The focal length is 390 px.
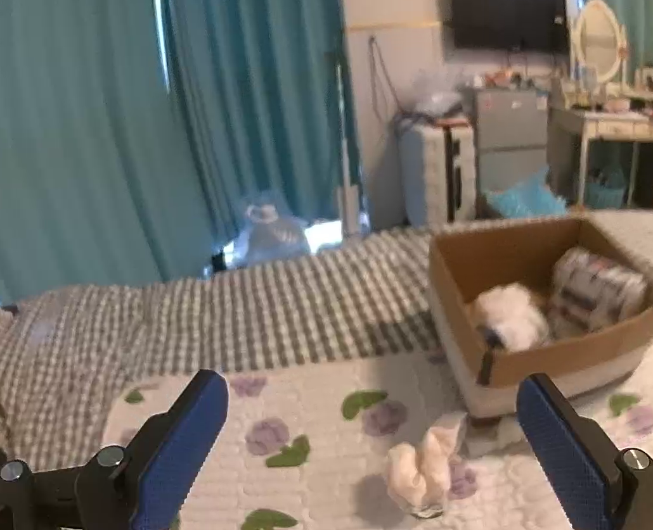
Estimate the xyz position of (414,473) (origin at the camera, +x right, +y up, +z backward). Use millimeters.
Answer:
(67, -167, -275)

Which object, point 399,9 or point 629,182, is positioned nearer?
point 399,9

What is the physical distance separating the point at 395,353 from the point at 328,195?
1830mm

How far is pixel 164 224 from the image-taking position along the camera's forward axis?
1.601 meters

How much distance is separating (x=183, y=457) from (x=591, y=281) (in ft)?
1.297

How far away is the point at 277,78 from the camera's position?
1881 millimetres

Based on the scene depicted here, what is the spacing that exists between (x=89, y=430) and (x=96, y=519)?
46.6 centimetres

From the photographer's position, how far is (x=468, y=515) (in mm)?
266

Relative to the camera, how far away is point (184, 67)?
177.4cm

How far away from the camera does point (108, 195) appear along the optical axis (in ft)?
3.899

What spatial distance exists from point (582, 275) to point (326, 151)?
186.8 cm

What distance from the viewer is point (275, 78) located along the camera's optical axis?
1.881 metres

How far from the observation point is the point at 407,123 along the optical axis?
1809 millimetres

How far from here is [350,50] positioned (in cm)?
180.5

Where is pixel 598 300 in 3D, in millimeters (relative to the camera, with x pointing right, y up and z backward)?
(271, -35, -323)

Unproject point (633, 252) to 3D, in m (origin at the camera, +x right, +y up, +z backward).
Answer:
(0.493, 0.022, -0.490)

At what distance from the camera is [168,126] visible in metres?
1.746

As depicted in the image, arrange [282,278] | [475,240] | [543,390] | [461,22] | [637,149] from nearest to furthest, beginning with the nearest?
[543,390]
[475,240]
[282,278]
[461,22]
[637,149]

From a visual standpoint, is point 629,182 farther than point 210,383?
Yes

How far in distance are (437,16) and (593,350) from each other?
1.999 meters

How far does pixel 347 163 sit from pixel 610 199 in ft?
4.826

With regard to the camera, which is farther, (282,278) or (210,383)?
(282,278)

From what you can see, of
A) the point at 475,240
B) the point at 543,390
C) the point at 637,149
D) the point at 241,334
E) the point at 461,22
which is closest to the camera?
the point at 543,390
